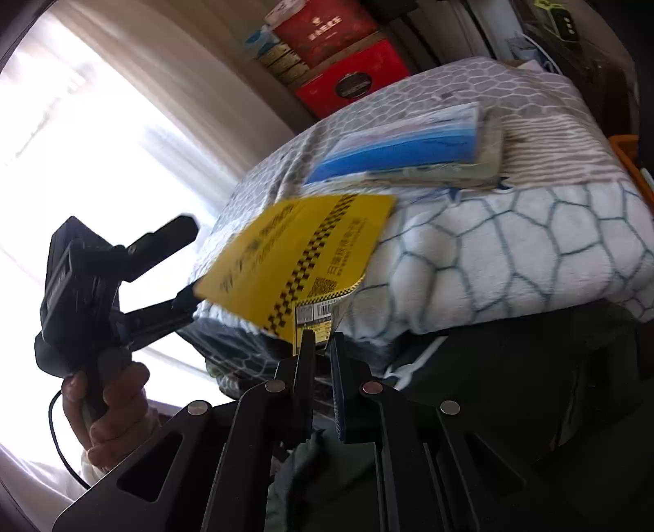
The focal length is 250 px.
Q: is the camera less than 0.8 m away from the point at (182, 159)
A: Yes.
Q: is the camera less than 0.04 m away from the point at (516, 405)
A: No.
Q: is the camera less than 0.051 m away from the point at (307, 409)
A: No.
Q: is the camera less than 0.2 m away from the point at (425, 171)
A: Yes.
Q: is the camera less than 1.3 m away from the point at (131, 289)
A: Yes.
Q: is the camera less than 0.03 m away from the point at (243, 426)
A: No.
